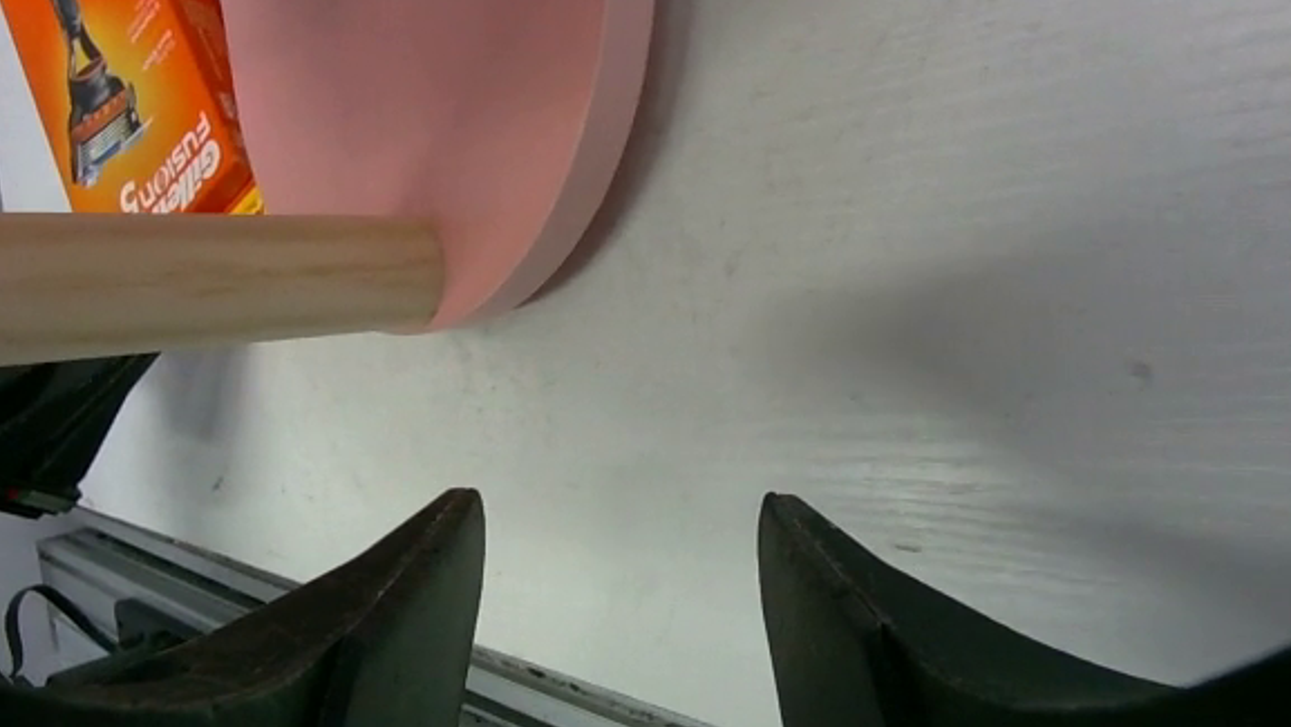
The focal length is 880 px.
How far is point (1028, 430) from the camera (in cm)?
16.0
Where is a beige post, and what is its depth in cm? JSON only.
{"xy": [12, 289], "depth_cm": 16.0}
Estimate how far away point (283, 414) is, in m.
0.364
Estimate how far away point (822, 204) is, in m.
0.181
